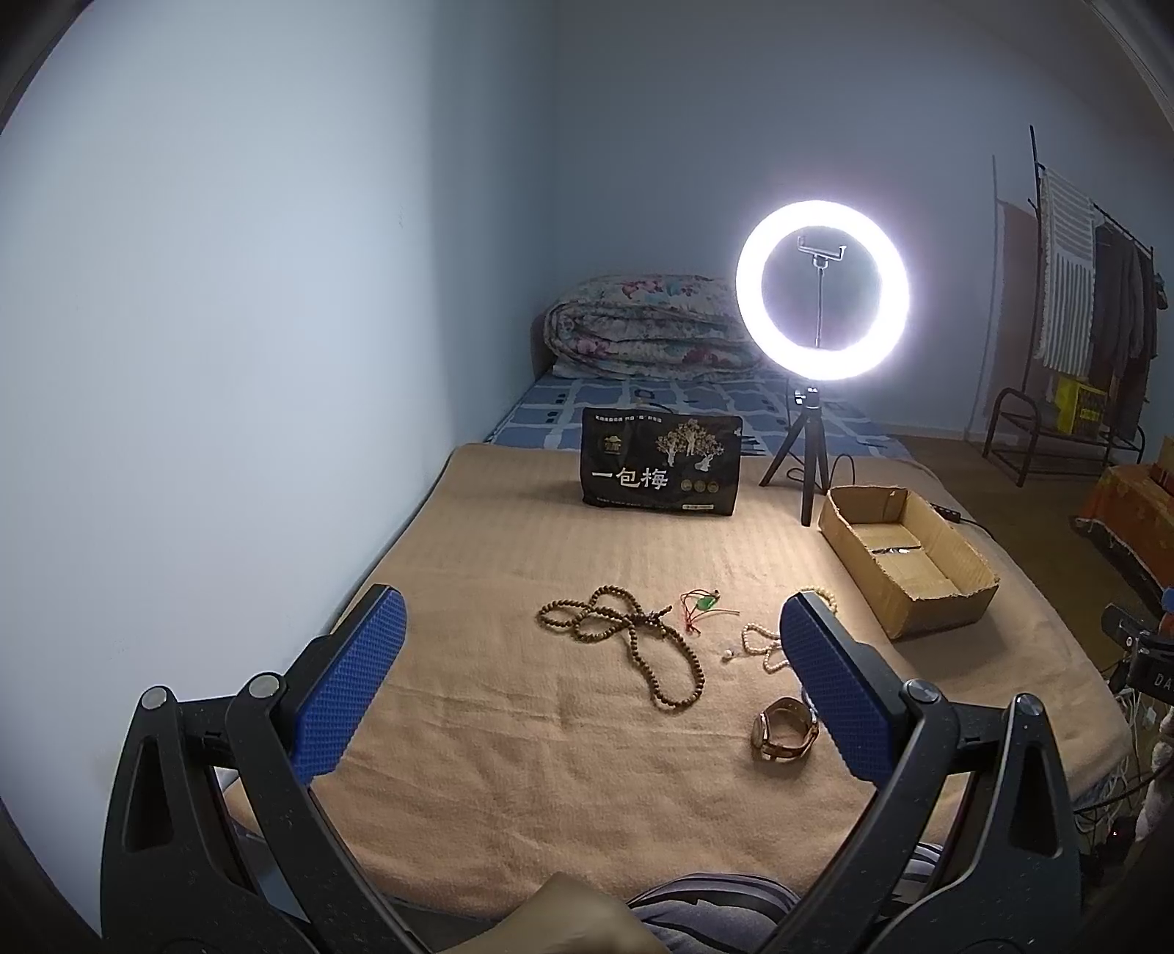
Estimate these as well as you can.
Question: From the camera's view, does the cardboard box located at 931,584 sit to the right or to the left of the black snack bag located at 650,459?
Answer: right

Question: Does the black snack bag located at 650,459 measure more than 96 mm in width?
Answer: Yes.

